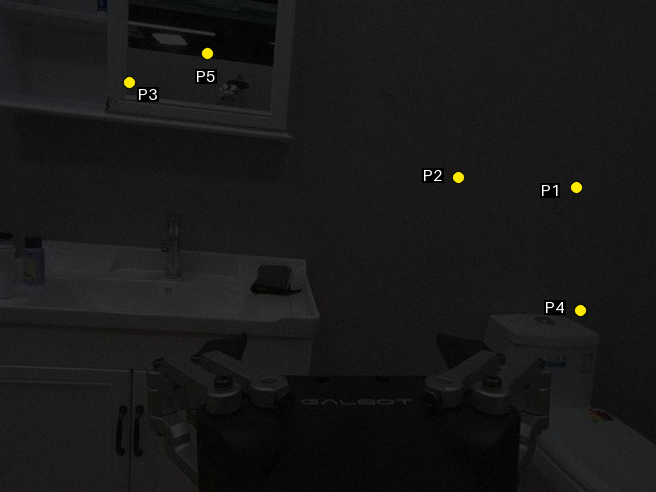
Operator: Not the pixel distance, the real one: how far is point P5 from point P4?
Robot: Straight line: 5.2 ft.
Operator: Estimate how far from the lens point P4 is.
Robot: 5.1 ft or so.
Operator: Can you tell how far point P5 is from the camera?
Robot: Depth: 3.7 ft.
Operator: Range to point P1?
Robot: About 4.7 ft from the camera.
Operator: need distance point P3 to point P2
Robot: About 3.5 ft apart.
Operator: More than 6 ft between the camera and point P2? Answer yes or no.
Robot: no
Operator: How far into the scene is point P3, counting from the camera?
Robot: Close to 3.6 ft.
